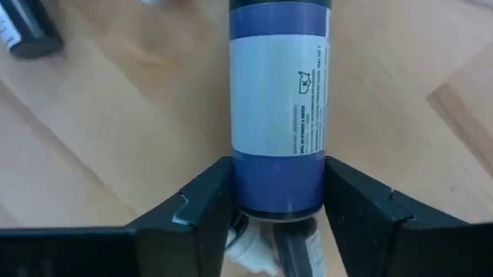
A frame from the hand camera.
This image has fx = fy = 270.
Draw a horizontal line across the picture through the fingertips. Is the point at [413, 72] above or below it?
The point at [413, 72] appears above the fingertips in the picture.
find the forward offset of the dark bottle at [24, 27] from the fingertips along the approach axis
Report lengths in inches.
Approximately 0.5 inches.
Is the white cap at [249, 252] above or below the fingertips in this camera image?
In the camera image, the white cap at [249, 252] is below the fingertips.
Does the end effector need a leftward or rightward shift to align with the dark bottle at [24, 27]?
Left, no doubt.
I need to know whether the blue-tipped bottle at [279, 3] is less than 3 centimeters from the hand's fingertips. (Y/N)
N
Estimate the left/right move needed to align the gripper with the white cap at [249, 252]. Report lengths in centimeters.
For the white cap at [249, 252]: 1.3 centimeters left.
